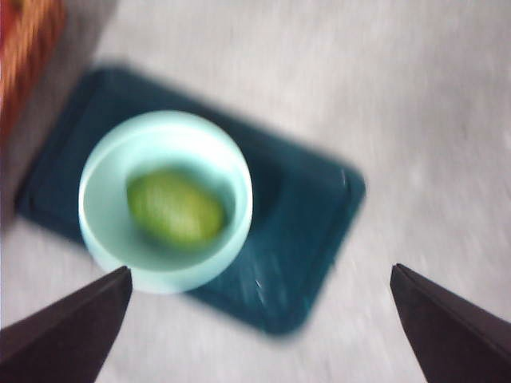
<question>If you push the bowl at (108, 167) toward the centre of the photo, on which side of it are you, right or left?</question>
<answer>left</answer>
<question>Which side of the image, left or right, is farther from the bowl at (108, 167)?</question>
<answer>right</answer>
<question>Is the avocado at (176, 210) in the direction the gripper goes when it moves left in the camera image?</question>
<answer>yes</answer>
